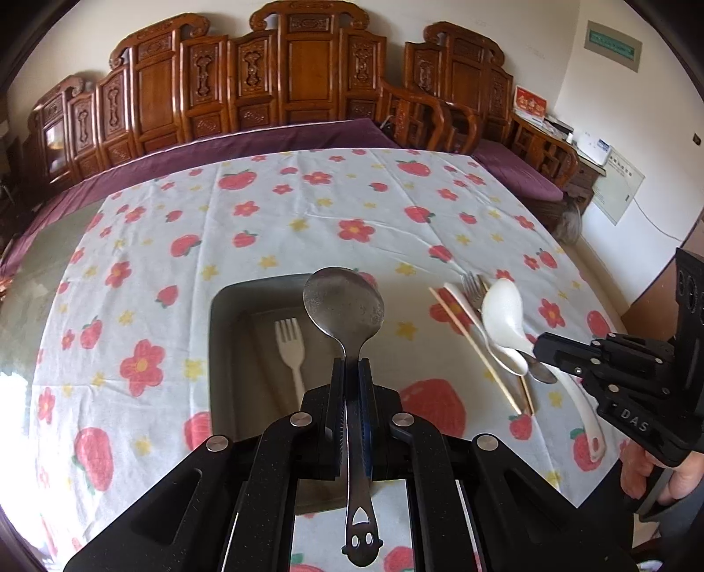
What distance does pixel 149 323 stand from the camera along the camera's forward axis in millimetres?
267

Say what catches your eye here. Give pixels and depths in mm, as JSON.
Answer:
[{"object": "metal spoon", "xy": [344, 304], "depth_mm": 135}, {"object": "tray", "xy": [220, 352], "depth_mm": 231}, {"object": "white fork", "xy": [291, 352], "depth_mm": 264}]

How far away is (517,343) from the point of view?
17.7 cm

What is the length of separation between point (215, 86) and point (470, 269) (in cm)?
121.8

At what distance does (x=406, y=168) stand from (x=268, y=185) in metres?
0.301

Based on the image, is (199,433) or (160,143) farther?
(160,143)

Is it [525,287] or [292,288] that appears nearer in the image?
[292,288]

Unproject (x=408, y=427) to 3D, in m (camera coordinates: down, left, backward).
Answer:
(0.039, -0.017, -0.074)

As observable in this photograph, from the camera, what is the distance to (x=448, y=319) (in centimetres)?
31.3

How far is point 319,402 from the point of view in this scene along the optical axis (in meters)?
0.093

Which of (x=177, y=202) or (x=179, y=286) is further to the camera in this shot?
(x=177, y=202)

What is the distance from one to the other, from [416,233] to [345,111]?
0.975m

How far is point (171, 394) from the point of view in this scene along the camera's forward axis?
0.734 ft

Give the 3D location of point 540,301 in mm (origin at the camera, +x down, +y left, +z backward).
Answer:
(3, -294, -348)

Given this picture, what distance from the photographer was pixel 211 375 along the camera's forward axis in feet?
0.643

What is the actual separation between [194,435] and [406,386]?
0.714 ft

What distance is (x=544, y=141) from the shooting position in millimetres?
943

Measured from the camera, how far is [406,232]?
1.323 feet
